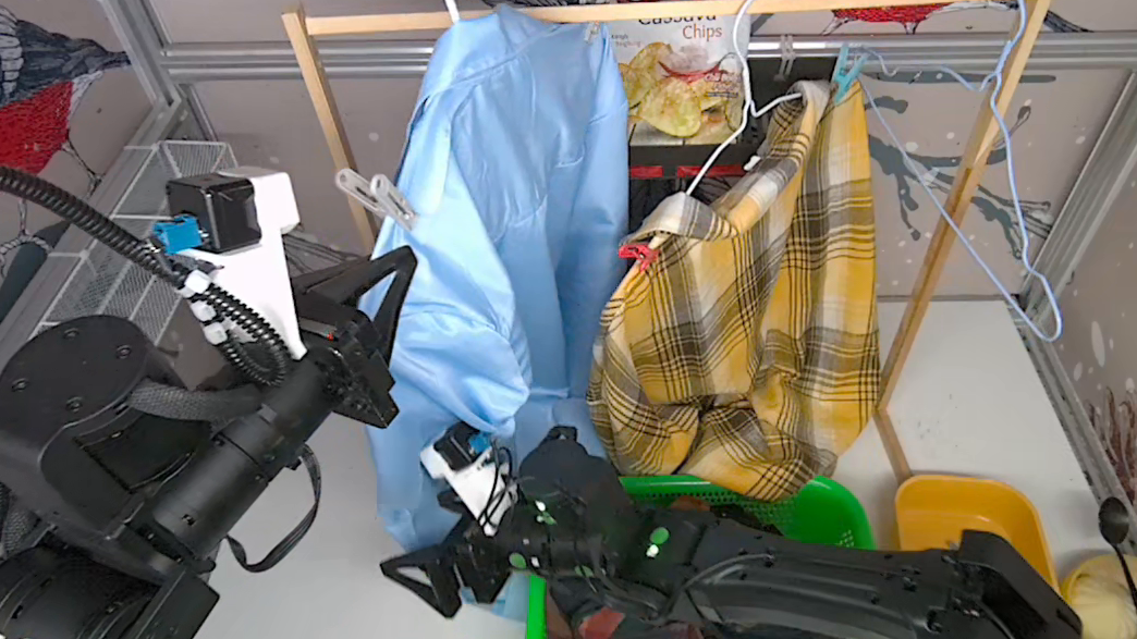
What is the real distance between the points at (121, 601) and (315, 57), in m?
0.463
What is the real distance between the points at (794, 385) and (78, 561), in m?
0.831
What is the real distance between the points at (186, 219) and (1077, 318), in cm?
121.2
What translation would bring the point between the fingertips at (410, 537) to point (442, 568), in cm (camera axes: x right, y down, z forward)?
5.0, 0.7, -8.9
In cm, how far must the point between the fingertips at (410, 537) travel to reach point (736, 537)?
31.5
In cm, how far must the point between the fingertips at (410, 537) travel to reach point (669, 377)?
34.0
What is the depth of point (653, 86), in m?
0.878
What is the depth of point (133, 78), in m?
0.935
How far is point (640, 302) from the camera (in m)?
0.729
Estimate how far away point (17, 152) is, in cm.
75.4
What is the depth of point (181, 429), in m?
0.337
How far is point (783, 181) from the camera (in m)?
0.732
